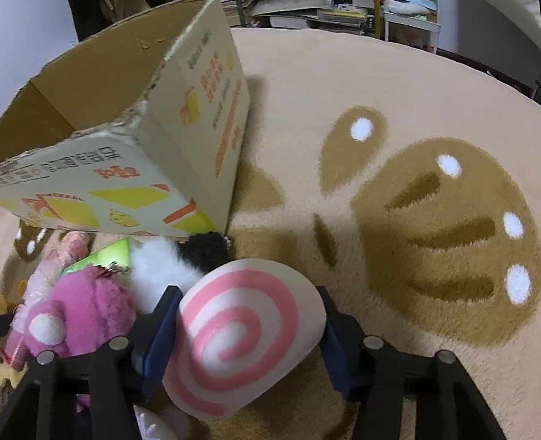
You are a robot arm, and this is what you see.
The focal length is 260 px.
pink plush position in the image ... <85, 312>
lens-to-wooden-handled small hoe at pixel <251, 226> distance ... no wooden-handled small hoe visible
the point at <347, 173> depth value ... 180 millimeters
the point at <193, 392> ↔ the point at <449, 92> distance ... 326 millimeters
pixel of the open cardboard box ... <144, 154>
